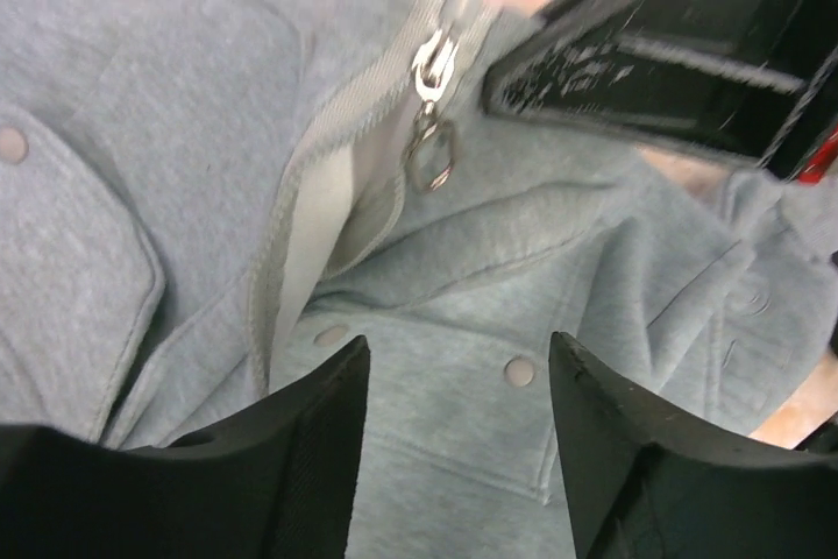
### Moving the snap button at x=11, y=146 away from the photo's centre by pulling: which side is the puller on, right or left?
Left.

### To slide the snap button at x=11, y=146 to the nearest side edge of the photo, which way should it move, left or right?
Left.

